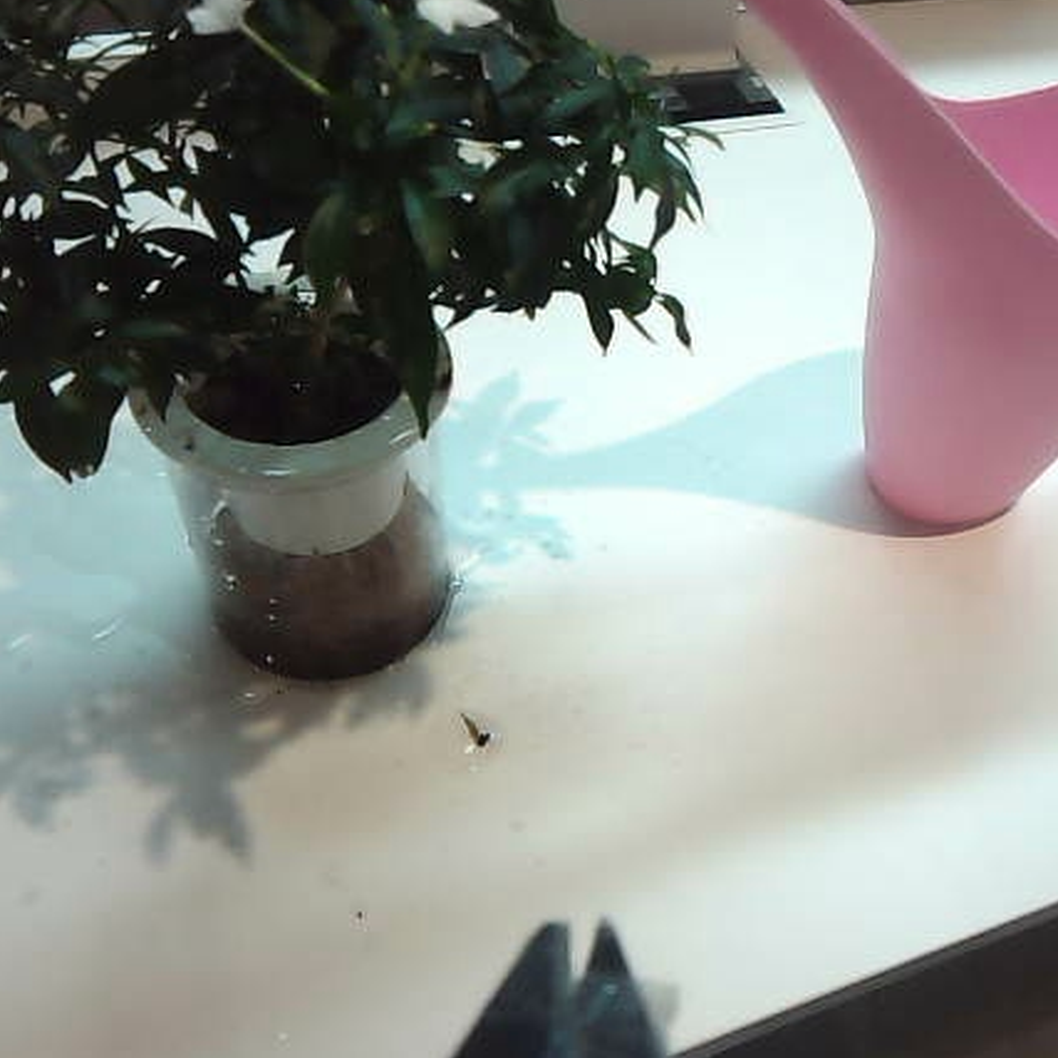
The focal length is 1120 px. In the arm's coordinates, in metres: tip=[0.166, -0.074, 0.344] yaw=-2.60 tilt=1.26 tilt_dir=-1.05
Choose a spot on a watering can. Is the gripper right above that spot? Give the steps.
Watering can: pixel (982, 199)
Where the gripper would land: below the image
Error right in the image ≈ 0.118 m
Error up in the image ≈ 0.318 m
Image right, in the arm's axes = (cos(yaw), sin(yaw)) = (cos(-2.60), sin(-2.60)) = (-0.857, -0.516)
Image up, in the arm's axes = (-sin(yaw), cos(yaw)) = (0.516, -0.857)
Move = error right × image right + error up × image up = 0.118 × (-0.857, -0.516) + 0.318 × (0.516, -0.857) = (0.063, -0.333) m
Target = tip + move = (0.166, -0.074) + (0.063, -0.333) = (0.229, -0.407) m
Length of the move = √(0.063² + (-0.333)²) = 0.339 m
Lined up (within 0.02 m)? 0.339 ≥ 0.02, so no
